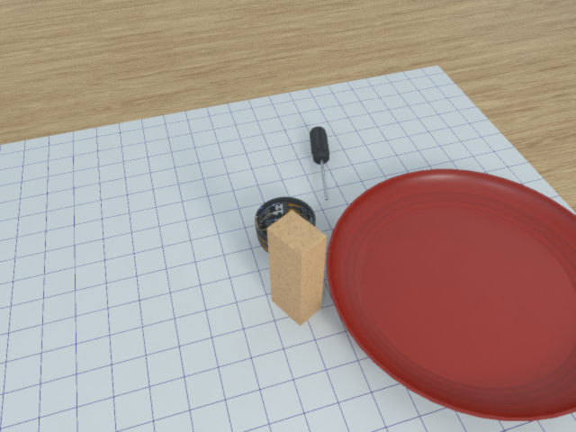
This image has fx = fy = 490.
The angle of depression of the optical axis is 48°.
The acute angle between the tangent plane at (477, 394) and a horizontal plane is 26°.
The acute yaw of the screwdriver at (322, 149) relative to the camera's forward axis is 2°.
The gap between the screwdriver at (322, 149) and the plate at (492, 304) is 3.3 centimetres.
